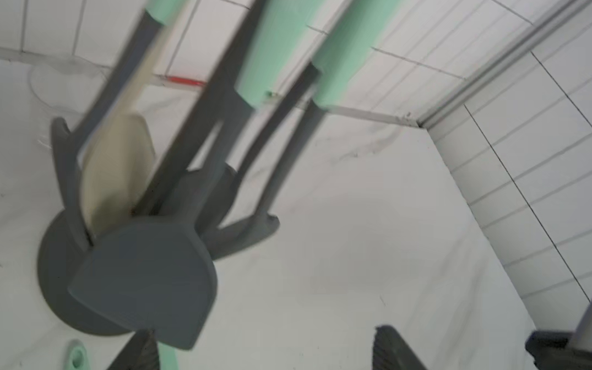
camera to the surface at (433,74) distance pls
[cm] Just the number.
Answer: 76.0
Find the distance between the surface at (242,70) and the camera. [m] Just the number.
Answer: 0.155
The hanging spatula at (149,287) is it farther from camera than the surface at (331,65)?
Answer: yes
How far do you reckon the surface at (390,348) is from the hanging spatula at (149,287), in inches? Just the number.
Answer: 7.8
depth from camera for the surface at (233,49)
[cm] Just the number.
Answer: 15.7
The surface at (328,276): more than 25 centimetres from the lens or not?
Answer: yes
